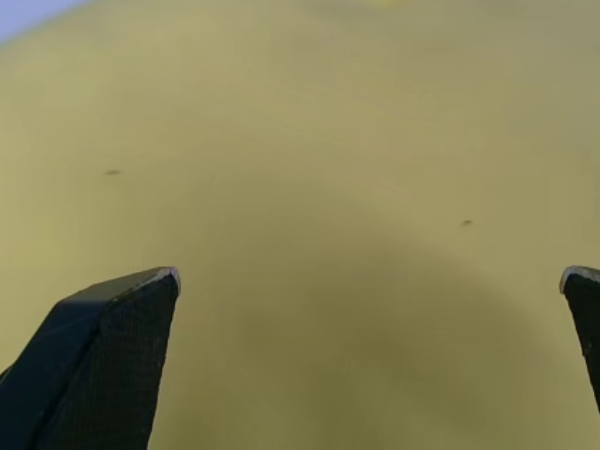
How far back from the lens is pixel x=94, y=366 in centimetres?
Approximately 6.8 centimetres.
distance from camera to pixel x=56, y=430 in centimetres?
Approximately 5.9 centimetres.
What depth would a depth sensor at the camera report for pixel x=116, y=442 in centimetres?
Approximately 7.4 centimetres.
